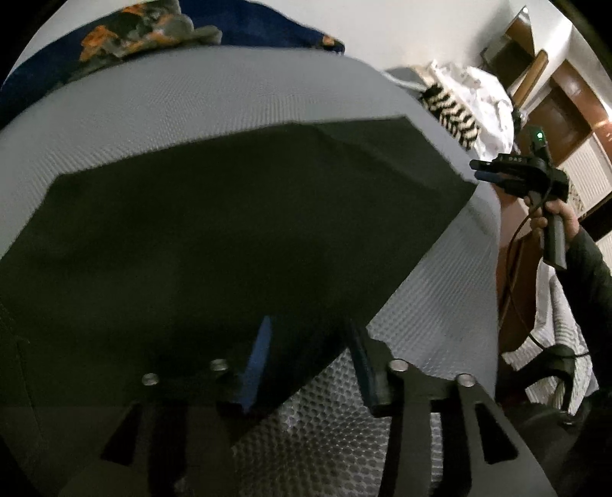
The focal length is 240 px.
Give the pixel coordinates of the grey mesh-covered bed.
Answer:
(439, 306)

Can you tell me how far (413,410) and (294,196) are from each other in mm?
168

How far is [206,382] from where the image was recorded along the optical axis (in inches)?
2.76

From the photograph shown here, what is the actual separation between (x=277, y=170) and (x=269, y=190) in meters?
0.026

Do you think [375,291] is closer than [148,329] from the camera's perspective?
No

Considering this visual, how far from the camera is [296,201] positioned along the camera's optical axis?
7.32 inches

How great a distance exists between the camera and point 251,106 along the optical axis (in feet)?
0.787

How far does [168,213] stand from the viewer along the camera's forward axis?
5.67 inches

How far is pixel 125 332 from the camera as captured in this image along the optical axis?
106 millimetres

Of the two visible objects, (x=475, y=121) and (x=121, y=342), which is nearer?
(x=121, y=342)

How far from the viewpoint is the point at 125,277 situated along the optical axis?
11.8cm

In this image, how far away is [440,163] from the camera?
0.339 m

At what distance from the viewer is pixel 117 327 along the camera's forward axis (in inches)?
4.11

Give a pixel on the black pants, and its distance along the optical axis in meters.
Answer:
(214, 237), 0.150 meters

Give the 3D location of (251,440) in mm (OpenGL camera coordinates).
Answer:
(-32, -109, -107)

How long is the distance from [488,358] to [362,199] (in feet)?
0.811

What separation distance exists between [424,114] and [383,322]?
0.586 m

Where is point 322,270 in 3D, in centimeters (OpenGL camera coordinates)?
(1.1, -0.9, -16.8)

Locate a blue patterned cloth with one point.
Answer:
(152, 27)

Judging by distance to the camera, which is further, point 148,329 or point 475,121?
point 475,121
